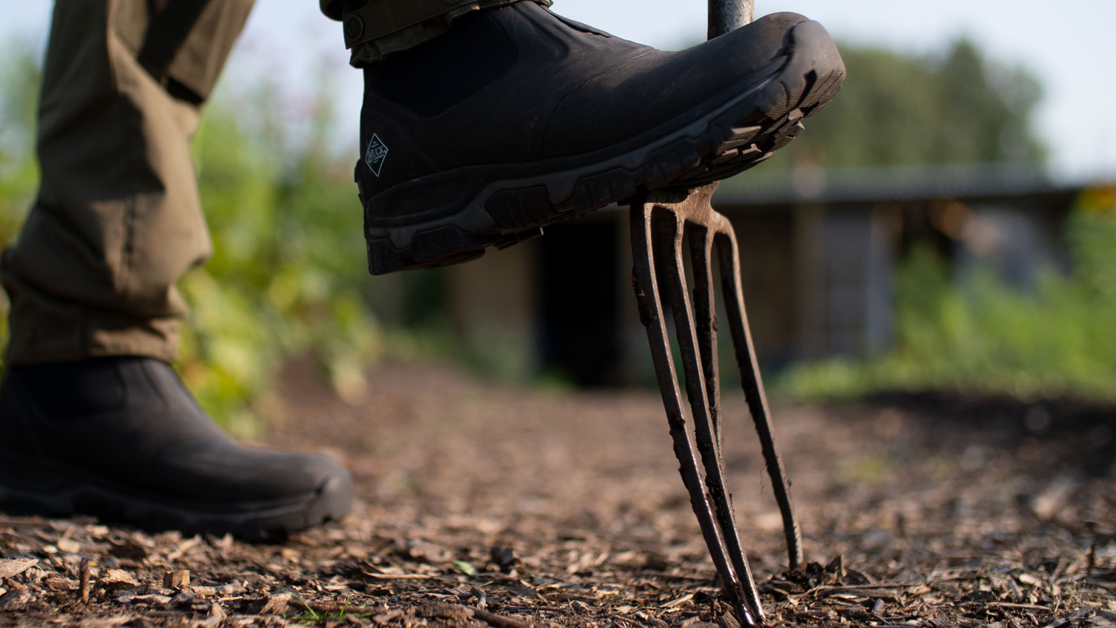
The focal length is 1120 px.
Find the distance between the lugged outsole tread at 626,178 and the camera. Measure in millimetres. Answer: The lugged outsole tread at 626,178 appears at a camera distance of 647 mm.
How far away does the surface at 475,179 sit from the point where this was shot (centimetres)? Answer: The camera sees the surface at 475,179 at a depth of 71.4 cm.
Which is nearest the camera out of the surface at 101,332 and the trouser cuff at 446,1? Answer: Between the surface at 101,332 and the trouser cuff at 446,1, the one that comes first in depth is the trouser cuff at 446,1.
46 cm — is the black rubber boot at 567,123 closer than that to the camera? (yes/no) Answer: No
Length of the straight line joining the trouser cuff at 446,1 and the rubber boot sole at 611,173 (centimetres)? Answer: The direct distance between the trouser cuff at 446,1 and the rubber boot sole at 611,173 works out to 17.5 cm.
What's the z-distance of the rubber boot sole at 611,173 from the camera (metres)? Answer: The camera is separated from the rubber boot sole at 611,173 by 0.654 m.
